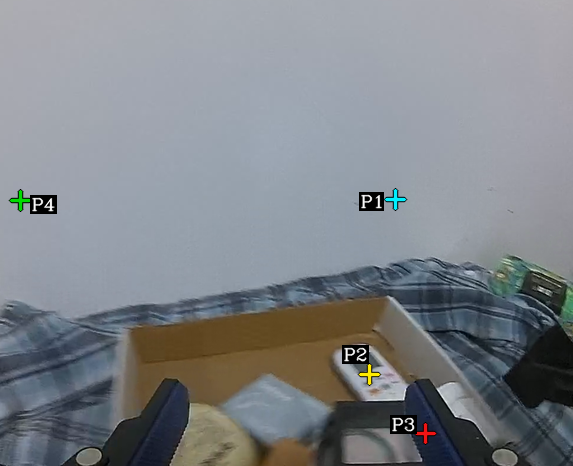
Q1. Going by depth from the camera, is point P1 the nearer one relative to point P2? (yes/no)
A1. No

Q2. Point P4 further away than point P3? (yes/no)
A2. Yes

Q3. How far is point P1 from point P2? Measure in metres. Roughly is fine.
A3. 0.23

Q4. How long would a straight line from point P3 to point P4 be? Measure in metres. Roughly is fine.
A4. 0.35

